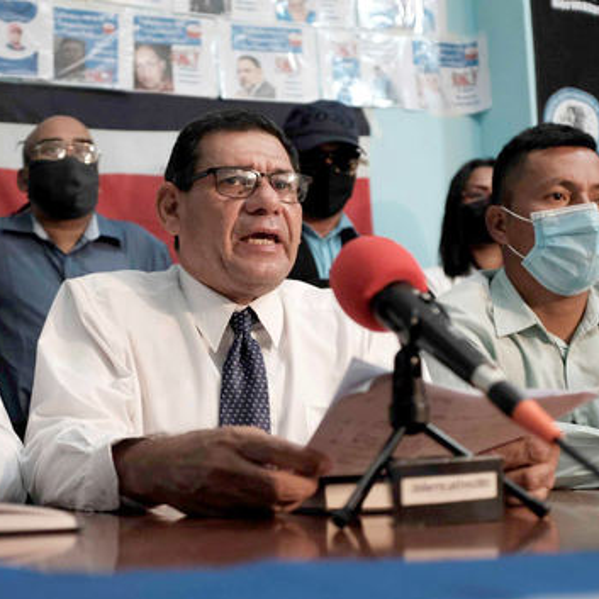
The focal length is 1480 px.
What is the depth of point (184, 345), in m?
1.62
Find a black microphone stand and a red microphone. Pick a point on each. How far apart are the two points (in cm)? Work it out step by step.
Black microphone stand: at (409, 426), depth ≈ 111.4 cm
Red microphone: at (423, 323), depth ≈ 108.4 cm
Difference across the image ≈ 7.8 cm
Depth difference = 111.4 − 108.4 = 3.0 cm
Straight-line distance = √(difference across the image² + depth difference²) = √(7.8² + 3.0²) = 8.4 cm
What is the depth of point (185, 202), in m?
1.71
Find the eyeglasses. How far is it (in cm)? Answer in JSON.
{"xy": [251, 180], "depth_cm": 167.5}
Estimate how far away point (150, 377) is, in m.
1.60
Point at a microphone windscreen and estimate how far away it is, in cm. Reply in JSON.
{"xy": [370, 275], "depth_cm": 112.7}
